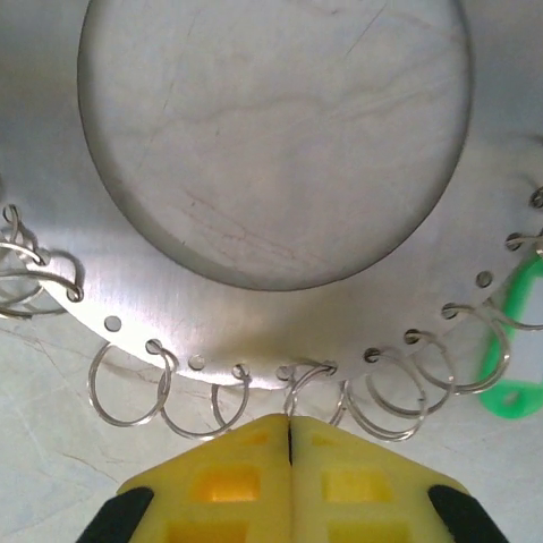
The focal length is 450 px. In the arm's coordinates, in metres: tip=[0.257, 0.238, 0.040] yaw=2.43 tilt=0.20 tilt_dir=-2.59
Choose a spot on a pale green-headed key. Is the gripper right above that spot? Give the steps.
Pale green-headed key: pixel (532, 351)
Spot straight below the gripper: (282, 376)
Error right in the picture: about 0.068 m
Error up in the picture: about 0.003 m
Picture right, in the arm's axes = (cos(yaw), sin(yaw)) = (cos(2.43), sin(2.43)) = (-0.757, 0.653)
Picture up, in the arm's axes = (-sin(yaw), cos(yaw)) = (-0.653, -0.757)
Move = error right * picture right + error up * picture up = 0.068 * (-0.757, 0.653) + 0.003 * (-0.653, -0.757) = (-0.053, 0.042) m
New position = tip + move = (0.257, 0.238) + (-0.053, 0.042) = (0.204, 0.280) m
Length of the move = sqrt((-0.053)^2 + 0.042^2) = 0.068 m
Lined up (within 0.02 m)? 0.068 >= 0.02, so no
